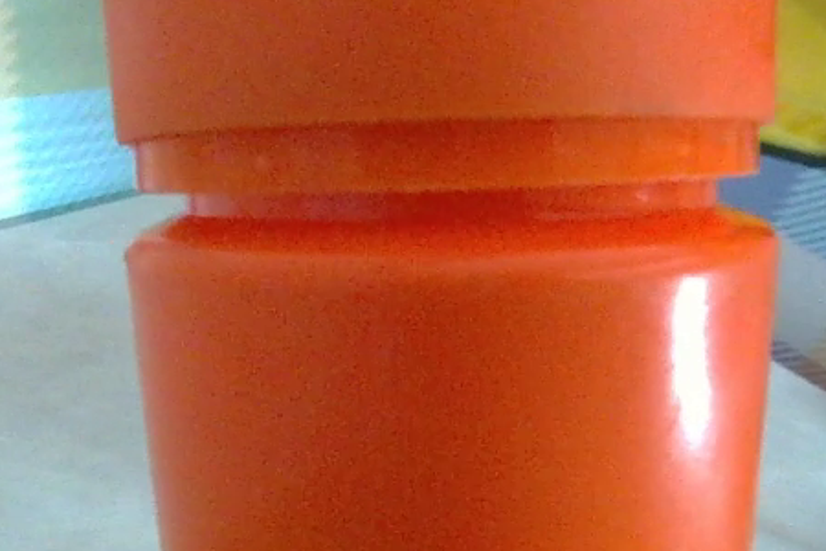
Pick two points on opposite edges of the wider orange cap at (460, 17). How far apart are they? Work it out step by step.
Actual size ≈ 5.1 cm
Opposite edges: (107, 17), (773, 17)
Size in pixels = 773 - 107 = 666 px
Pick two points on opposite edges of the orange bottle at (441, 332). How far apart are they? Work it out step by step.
Actual size ≈ 5.1 cm
Opposite edges: (136, 332), (768, 332)
Size in pixels = 768 - 136 = 632 px
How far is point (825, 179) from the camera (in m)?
0.619
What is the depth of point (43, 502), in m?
0.322
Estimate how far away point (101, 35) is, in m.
0.466
